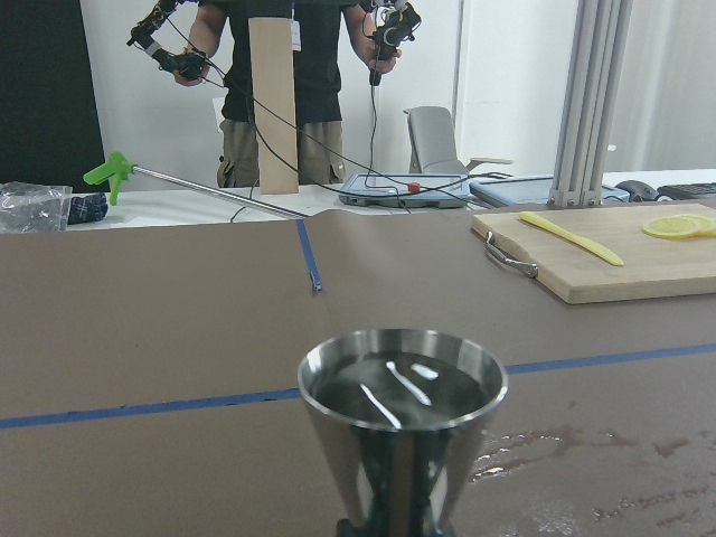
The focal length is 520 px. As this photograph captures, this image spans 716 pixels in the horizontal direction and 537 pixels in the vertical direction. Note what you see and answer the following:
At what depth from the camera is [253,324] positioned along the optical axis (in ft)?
1.389

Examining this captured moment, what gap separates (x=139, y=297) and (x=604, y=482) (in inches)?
15.62

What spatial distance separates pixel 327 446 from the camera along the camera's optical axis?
159 millimetres

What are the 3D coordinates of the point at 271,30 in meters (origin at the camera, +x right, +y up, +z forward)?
(-0.194, 0.536, 1.157)

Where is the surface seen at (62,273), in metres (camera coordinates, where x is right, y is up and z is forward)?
(-0.301, -0.002, 0.527)

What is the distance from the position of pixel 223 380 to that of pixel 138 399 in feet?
0.174

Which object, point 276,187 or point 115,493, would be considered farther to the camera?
point 276,187

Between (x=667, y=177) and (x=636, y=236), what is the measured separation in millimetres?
1074

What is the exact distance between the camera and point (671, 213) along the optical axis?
665 mm

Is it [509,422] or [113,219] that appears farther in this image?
[113,219]

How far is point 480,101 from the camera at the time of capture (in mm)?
2604

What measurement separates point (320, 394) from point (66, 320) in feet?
1.131

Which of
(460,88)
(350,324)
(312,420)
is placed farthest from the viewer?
(460,88)

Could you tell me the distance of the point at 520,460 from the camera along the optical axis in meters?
0.278

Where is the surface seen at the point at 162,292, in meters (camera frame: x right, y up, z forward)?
(-0.181, -0.020, 0.483)

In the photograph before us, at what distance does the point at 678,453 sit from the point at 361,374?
0.207 metres

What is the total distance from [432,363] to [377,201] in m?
0.986

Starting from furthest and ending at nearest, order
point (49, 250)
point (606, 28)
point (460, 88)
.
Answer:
point (460, 88) → point (606, 28) → point (49, 250)

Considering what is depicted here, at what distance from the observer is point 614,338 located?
0.399 meters

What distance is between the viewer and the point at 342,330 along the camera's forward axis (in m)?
0.413

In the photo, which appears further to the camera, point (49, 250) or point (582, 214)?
point (582, 214)

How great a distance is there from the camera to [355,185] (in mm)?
1241

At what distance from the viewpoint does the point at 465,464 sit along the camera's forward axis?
15.5 centimetres
